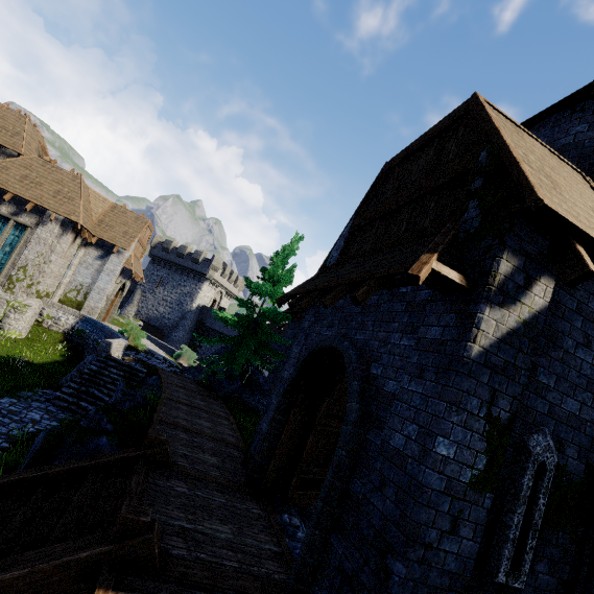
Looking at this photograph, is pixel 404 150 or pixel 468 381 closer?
pixel 468 381

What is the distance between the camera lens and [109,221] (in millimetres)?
24927

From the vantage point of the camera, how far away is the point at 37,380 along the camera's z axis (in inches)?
543

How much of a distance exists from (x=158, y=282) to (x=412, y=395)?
1863 inches

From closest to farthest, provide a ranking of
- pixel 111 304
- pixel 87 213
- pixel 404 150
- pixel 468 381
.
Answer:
pixel 468 381, pixel 404 150, pixel 87 213, pixel 111 304

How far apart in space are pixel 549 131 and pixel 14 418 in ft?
58.7

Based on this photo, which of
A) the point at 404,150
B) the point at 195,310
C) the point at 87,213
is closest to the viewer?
the point at 404,150

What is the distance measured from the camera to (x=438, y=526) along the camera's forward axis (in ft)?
12.0

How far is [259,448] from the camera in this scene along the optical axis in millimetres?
7891

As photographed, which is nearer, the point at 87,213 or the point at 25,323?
the point at 25,323

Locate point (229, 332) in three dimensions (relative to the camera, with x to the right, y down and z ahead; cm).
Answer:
(-899, 472, 4361)

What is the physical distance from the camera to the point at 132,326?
21.9 meters

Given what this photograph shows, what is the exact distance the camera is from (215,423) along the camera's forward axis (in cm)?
1191

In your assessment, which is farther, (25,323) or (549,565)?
(25,323)

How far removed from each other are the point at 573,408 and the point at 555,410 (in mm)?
331

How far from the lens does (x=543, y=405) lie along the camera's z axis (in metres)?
4.49

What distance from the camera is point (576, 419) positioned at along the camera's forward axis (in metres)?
4.67

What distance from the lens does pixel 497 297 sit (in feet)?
13.4

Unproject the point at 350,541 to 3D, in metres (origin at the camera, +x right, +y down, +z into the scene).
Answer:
(0.67, 3.12, 4.24)

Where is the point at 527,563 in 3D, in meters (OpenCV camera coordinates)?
(2.82, 3.27, 4.14)

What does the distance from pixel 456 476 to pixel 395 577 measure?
4.02ft

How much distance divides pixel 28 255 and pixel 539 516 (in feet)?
84.5

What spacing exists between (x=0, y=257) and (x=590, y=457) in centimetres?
2734
